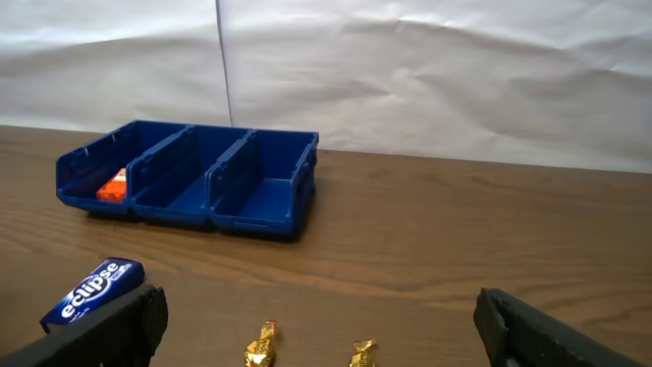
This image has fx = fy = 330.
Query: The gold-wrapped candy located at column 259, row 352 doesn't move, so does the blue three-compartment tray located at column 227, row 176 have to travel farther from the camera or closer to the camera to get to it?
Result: Closer.
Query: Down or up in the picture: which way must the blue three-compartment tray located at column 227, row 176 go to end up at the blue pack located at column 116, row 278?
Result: Down.
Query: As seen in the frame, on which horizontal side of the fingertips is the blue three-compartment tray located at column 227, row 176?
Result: Left.
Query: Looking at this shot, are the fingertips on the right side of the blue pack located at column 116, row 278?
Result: Yes.
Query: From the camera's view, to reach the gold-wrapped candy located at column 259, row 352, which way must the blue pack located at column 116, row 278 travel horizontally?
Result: Right.
